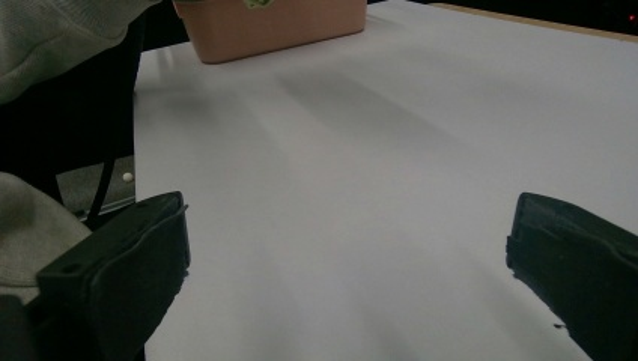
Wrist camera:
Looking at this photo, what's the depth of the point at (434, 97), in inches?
12.2 in.
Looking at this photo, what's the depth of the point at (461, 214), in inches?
7.5 in.
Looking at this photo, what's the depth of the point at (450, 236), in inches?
7.0 in.
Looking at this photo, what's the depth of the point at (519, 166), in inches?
8.8 in.
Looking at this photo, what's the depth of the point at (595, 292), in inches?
2.6 in.
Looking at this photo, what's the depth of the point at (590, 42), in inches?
15.8 in.
